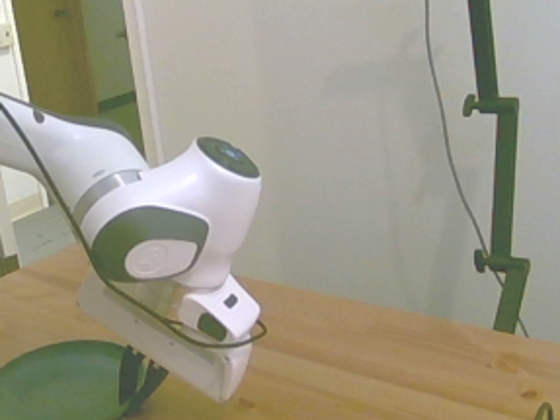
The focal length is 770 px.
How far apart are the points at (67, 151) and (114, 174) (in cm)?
6.3
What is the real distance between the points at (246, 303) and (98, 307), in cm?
16.4
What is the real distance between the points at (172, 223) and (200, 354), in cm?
18.9
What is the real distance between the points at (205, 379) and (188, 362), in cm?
2.5
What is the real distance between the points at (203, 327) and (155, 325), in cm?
7.2
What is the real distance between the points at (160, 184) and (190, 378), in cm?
23.9
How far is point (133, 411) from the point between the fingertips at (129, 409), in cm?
1.9
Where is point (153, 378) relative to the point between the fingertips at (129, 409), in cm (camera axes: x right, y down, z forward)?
2.9, -4.8, -4.5
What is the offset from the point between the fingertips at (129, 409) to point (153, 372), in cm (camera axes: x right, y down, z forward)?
2.9, -5.5, -4.7
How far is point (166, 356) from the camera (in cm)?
80.5
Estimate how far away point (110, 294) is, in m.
0.821
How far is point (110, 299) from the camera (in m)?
0.820
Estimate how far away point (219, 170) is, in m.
0.689
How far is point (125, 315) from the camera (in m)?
0.816
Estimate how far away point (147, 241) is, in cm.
65.5
